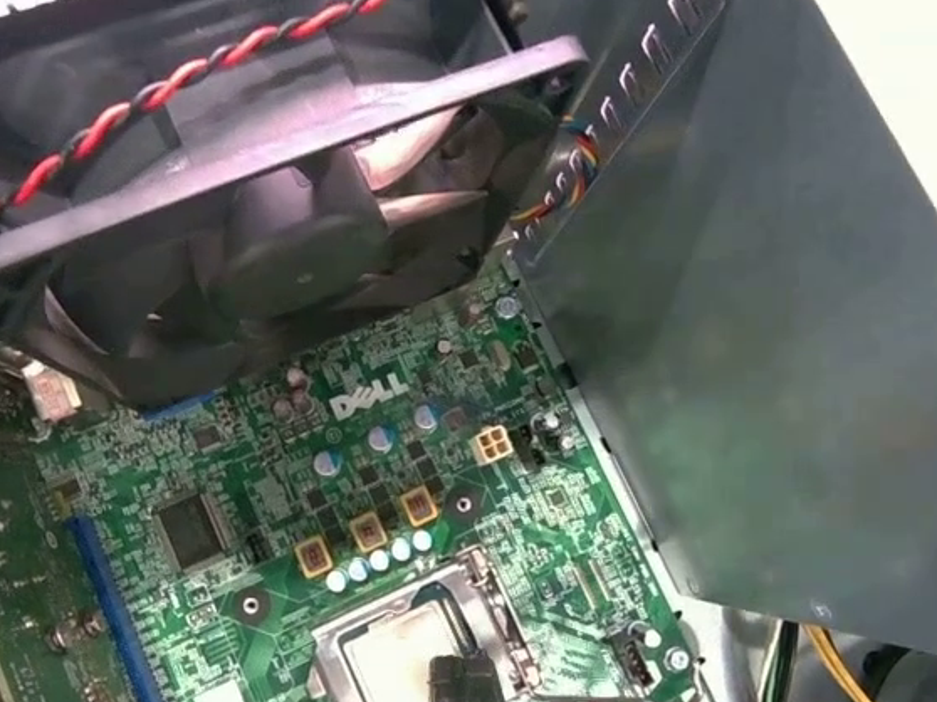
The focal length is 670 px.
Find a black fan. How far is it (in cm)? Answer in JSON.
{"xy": [175, 284], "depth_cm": 12.5}
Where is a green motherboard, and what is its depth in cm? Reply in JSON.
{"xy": [383, 504], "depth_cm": 21.9}
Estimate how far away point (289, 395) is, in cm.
22.0
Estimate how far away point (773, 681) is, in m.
0.214
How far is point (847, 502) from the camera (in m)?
0.138
